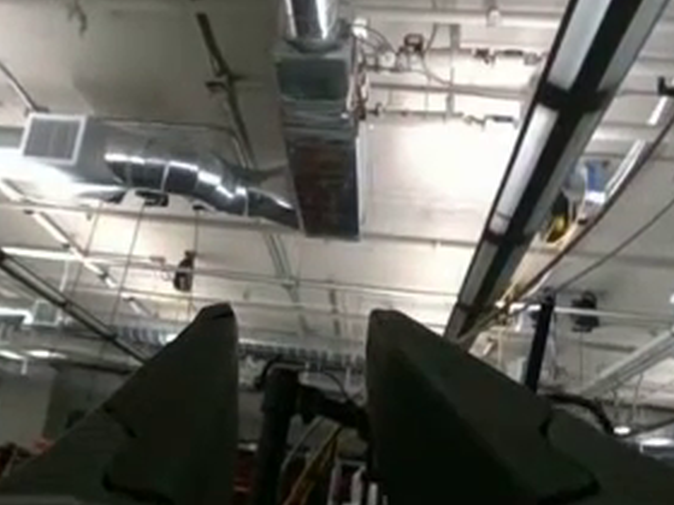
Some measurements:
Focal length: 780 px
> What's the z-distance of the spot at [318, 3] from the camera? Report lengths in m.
2.55 m
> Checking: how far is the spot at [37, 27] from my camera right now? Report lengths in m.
3.31 m
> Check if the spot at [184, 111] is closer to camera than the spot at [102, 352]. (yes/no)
yes
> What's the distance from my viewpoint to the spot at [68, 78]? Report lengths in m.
3.65 m
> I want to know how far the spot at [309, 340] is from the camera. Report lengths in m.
5.92 m
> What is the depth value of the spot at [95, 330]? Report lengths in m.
5.44 m
